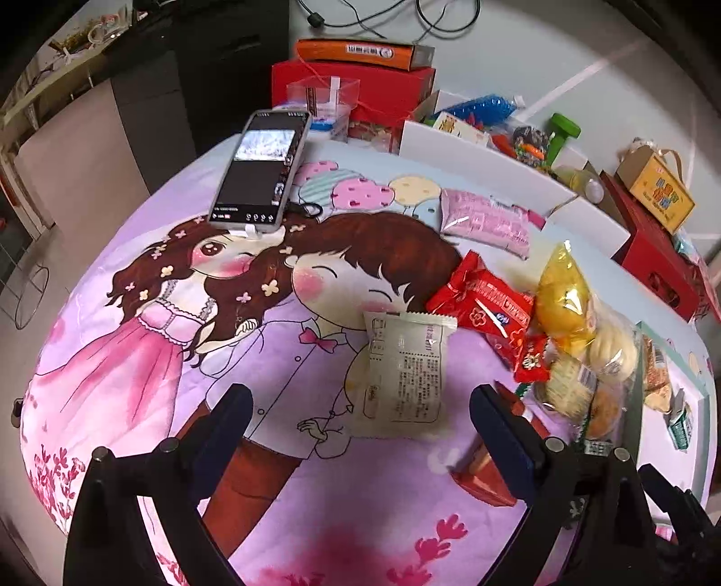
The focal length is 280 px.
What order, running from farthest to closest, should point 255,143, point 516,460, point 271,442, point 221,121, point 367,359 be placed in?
point 221,121, point 255,143, point 367,359, point 271,442, point 516,460

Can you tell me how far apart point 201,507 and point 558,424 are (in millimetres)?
271

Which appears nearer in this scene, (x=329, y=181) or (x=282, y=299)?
(x=282, y=299)

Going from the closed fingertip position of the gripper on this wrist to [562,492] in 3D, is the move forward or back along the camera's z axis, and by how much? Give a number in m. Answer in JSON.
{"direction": "back", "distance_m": 0.085}

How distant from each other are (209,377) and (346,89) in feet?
1.524

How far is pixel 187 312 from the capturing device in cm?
19.1

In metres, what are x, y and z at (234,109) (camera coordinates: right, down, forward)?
(-0.241, -0.388, 0.392)

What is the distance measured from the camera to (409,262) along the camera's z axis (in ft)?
0.759

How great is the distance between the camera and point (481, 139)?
0.393m

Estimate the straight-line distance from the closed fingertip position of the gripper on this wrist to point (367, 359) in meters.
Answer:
0.054

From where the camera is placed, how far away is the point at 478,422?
99 mm

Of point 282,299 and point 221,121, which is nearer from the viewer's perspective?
point 282,299

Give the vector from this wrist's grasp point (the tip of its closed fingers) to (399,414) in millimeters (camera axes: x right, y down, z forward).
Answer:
(25, 28, 28)

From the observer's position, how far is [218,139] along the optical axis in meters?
0.408

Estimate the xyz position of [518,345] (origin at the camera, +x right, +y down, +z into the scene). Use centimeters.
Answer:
(11.1, 2.4, 16.9)

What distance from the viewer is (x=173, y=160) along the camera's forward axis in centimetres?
41.9

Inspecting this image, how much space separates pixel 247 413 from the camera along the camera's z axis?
0.326 feet

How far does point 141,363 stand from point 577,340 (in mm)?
370

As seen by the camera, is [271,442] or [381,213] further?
[381,213]

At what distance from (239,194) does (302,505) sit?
0.872 feet

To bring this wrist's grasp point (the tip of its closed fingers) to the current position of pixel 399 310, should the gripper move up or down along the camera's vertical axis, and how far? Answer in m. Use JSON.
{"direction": "up", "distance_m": 0.035}

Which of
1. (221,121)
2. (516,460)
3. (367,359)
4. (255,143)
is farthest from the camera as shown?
(221,121)

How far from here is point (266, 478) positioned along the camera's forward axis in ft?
0.465

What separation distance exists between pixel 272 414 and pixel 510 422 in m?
0.139

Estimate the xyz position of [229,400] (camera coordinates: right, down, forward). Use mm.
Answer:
(-47, 33, 90)

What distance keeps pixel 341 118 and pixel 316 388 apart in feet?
1.429

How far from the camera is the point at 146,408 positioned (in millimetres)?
150
